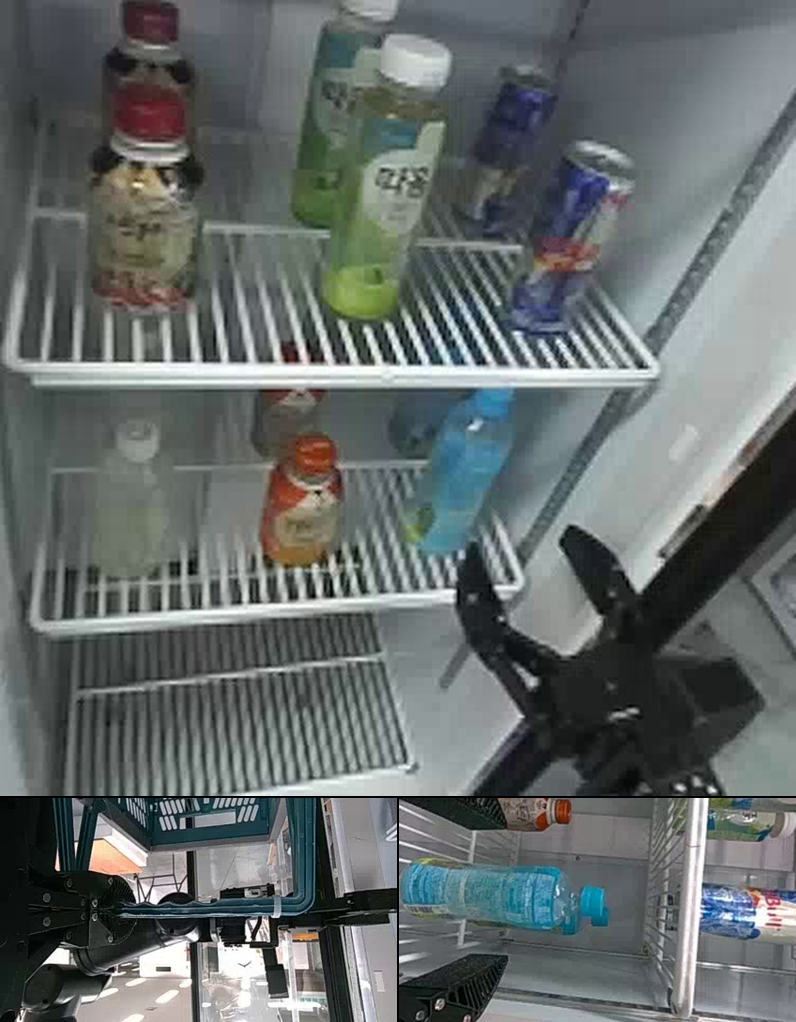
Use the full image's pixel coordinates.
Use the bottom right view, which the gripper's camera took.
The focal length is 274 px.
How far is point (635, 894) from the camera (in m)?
0.552
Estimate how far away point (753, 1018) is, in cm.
23.3
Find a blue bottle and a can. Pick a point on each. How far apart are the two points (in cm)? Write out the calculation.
Blue bottle: at (501, 895), depth ≈ 25.6 cm
Can: at (771, 914), depth ≈ 24.0 cm
Offset in the image plane ≈ 24.6 cm
Depth offset = 25.6 - 24.0 = 1.6 cm
Straight-line distance = sqrt(offset in the image plane^2 + depth offset^2) = sqrt(24.6^2 + 1.6^2) = 24.7 cm
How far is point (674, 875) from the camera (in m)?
0.545
